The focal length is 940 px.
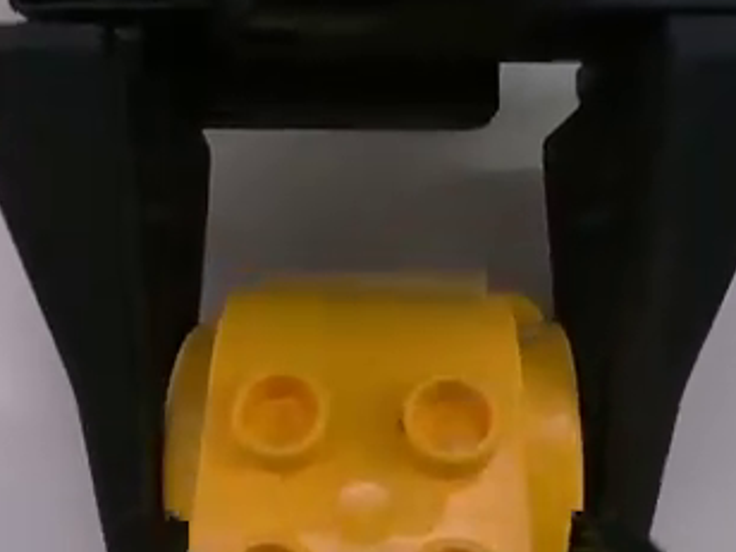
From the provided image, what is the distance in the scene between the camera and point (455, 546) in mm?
84

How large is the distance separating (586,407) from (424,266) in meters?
0.06

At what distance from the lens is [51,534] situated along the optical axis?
15.3cm

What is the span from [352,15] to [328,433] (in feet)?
0.15

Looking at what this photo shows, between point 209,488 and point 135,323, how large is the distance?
0.03 m

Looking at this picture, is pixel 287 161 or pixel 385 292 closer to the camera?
pixel 385 292

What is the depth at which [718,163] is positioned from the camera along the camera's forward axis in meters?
0.11

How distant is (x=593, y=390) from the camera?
4.89 inches

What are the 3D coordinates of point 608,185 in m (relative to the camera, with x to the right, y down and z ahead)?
(0.032, -0.012, 0.122)

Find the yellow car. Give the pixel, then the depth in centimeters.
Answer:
(362,452), 9.0 centimeters

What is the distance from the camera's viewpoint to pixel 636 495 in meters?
0.13

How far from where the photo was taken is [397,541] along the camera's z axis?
0.09 m

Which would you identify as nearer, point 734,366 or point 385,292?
point 385,292

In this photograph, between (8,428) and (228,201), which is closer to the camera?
(8,428)

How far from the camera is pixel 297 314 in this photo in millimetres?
100

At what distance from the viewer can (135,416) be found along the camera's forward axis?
0.12 m

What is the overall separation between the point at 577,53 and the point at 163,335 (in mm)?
64

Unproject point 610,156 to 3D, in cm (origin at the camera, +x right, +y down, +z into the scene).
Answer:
(3.2, -1.6, 12.1)
